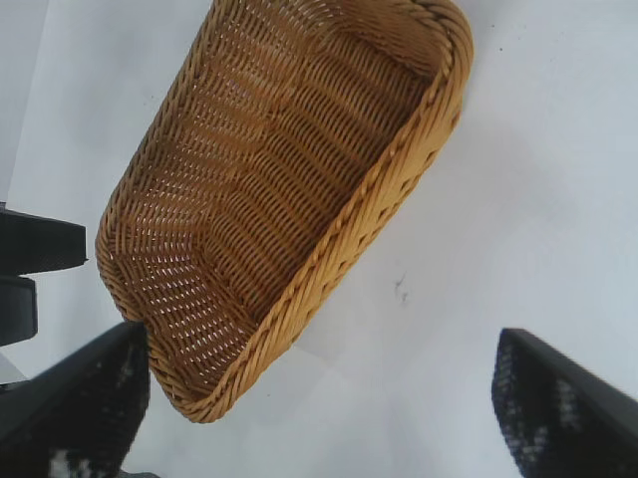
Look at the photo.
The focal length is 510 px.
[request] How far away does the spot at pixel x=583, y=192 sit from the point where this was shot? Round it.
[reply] I'd say 27 centimetres.
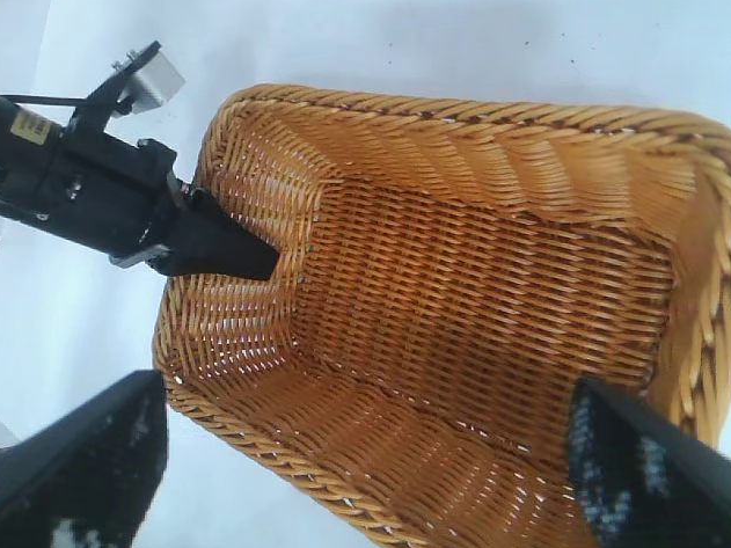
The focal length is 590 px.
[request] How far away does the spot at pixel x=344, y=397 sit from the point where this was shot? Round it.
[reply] I'd say 34 centimetres.
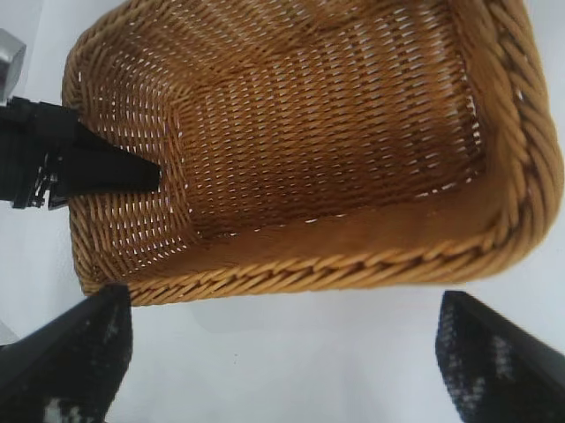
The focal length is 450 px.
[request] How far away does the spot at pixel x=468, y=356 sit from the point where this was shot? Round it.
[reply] I'd say 11 centimetres.
